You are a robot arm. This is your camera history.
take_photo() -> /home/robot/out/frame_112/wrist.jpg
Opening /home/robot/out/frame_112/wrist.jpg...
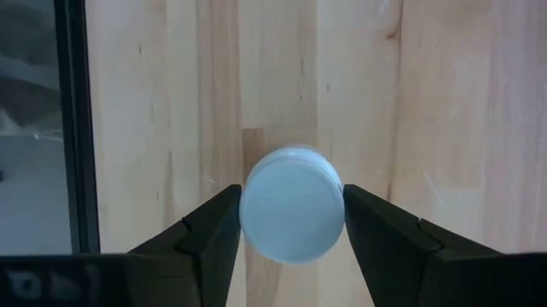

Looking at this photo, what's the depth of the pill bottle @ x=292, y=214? 9.0 centimetres
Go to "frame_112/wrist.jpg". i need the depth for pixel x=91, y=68 17.1 centimetres
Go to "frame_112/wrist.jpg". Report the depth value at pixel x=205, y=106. 16.4 centimetres
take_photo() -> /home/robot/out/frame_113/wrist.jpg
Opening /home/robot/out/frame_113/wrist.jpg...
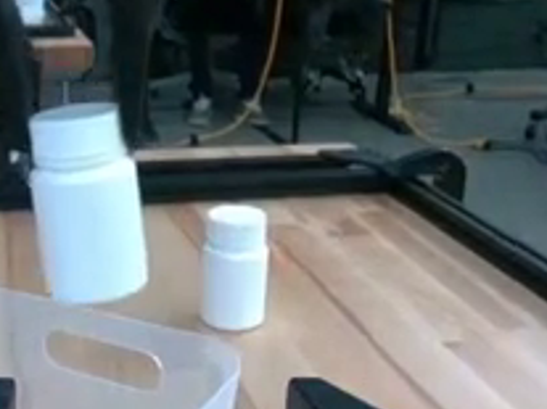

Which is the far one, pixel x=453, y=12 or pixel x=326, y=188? Pixel x=453, y=12
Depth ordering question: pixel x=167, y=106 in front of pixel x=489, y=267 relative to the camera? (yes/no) No
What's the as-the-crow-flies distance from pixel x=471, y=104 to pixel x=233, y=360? 467.3 centimetres
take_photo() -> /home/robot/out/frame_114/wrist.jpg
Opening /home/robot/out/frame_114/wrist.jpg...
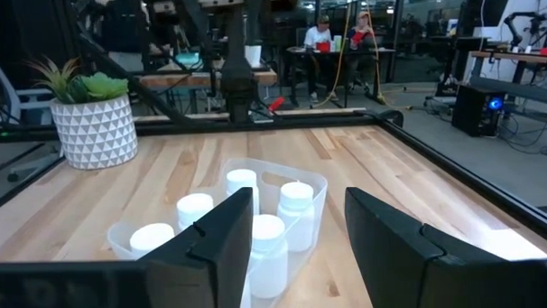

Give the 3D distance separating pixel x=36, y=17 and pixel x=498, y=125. 364.7 centimetres
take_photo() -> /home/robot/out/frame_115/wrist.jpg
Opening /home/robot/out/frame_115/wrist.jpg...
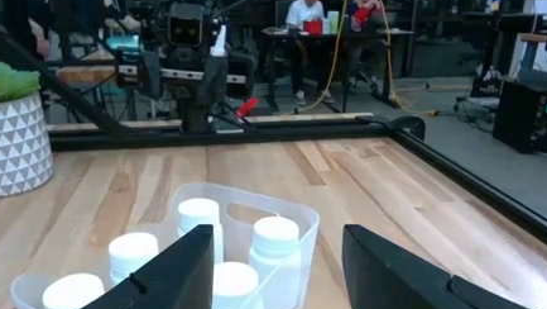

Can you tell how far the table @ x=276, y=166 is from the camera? 65.1 centimetres
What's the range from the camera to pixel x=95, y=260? 39.8 centimetres
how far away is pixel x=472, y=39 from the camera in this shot 456.0 centimetres
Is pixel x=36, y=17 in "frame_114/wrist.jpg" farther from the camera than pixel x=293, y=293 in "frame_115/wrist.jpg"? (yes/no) Yes
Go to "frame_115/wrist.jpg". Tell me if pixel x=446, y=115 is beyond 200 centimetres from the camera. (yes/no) Yes
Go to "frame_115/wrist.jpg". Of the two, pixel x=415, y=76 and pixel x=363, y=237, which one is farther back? Pixel x=415, y=76
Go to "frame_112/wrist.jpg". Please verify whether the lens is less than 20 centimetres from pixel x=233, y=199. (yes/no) Yes
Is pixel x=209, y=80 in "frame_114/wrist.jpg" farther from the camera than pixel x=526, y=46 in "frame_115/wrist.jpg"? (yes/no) No
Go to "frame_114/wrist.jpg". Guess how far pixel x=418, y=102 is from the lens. 403.9 centimetres
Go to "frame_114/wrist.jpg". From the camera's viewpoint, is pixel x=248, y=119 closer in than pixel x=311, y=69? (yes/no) Yes
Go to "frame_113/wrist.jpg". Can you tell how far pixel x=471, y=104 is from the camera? 484.9 centimetres
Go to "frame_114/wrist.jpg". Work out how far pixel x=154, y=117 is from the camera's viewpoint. 80.7 centimetres
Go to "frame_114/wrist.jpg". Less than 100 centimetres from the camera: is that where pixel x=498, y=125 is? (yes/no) No
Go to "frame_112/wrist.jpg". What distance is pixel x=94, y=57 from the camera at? 17.0 centimetres
